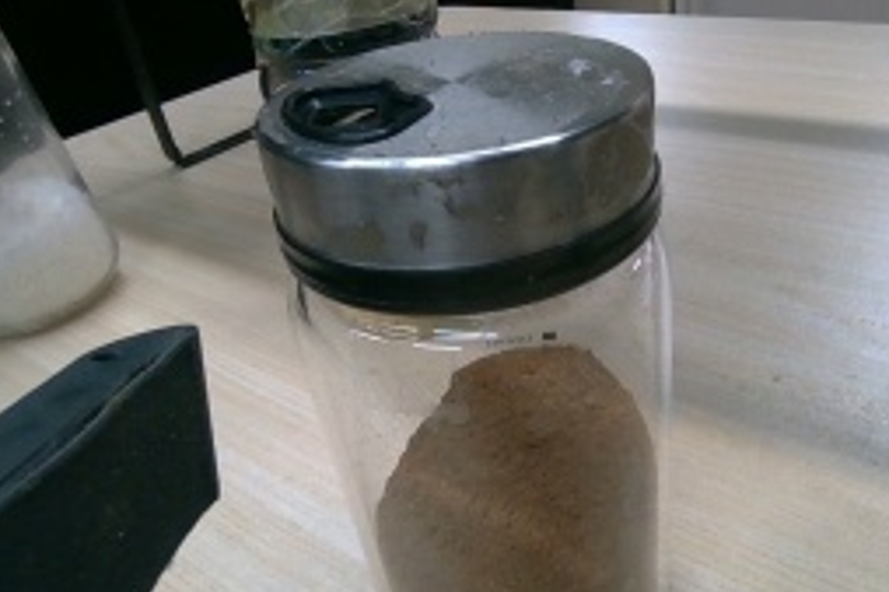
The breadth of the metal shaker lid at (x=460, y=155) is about 0.048 m.
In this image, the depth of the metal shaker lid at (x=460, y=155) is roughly 0.084 m.
